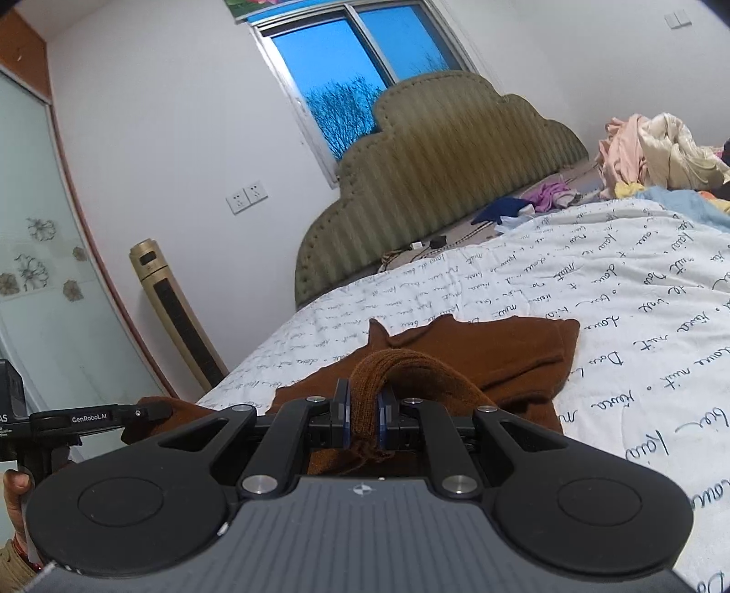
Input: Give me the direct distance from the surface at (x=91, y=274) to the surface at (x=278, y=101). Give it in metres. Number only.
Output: 1.153
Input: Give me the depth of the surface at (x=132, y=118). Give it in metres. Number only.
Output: 1.166
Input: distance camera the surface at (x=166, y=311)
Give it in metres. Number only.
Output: 1.127
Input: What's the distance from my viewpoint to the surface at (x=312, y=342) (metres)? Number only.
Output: 0.739
